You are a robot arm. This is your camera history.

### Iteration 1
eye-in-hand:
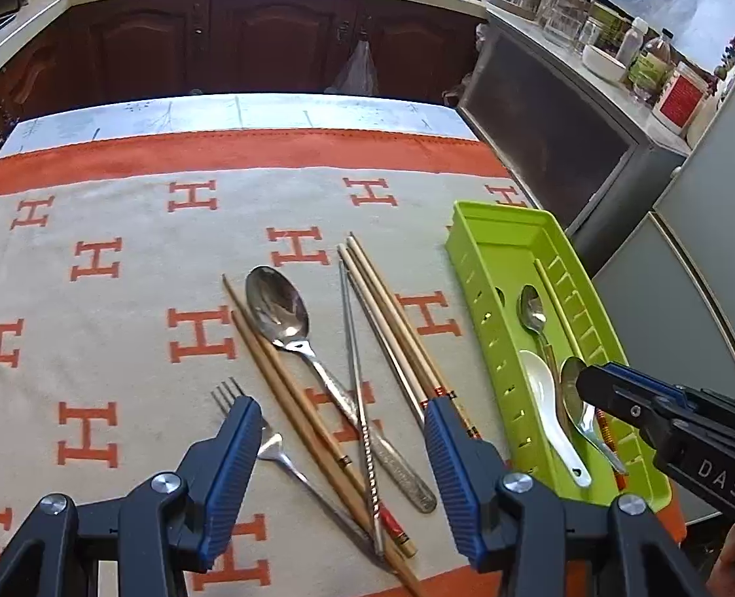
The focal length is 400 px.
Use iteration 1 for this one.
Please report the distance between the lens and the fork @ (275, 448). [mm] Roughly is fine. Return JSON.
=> {"estimate_mm": 234}

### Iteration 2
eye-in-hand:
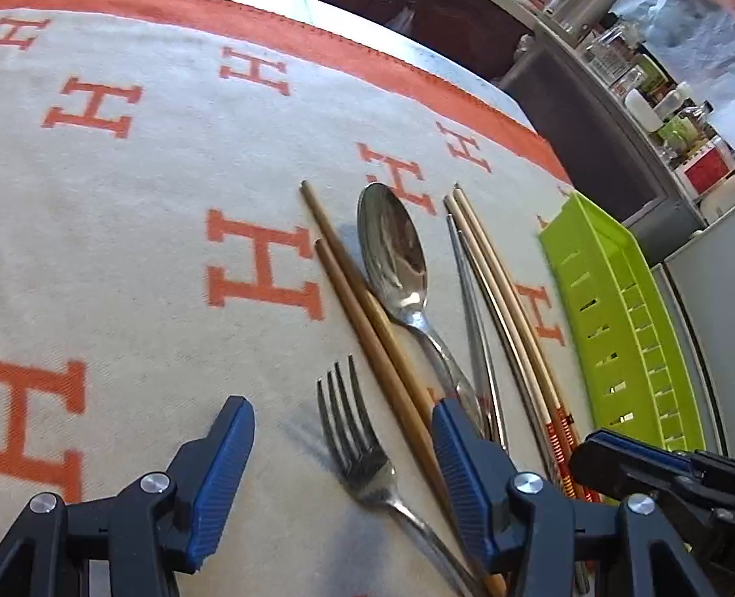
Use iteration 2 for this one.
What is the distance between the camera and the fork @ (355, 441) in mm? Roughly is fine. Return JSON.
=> {"estimate_mm": 137}
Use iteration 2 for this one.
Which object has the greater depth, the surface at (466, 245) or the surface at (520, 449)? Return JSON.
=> {"estimate": "surface at (466, 245)"}
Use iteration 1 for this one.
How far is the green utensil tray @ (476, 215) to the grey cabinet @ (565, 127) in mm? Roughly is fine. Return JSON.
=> {"estimate_mm": 584}
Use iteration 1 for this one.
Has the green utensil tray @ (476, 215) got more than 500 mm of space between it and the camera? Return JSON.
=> {"estimate": false}
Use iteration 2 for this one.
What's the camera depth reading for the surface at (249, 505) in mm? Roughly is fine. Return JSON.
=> {"estimate_mm": 110}
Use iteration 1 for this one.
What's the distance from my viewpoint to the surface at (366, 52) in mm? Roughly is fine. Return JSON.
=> {"estimate_mm": 908}
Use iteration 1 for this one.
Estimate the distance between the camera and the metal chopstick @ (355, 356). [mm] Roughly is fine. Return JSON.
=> {"estimate_mm": 283}
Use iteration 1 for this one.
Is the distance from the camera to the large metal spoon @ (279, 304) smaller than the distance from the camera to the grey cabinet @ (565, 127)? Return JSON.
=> {"estimate": true}
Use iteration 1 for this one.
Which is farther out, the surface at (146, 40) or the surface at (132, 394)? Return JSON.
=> {"estimate": "surface at (146, 40)"}
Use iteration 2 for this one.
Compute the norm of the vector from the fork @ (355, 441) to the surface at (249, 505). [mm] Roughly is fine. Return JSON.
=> {"estimate_mm": 44}
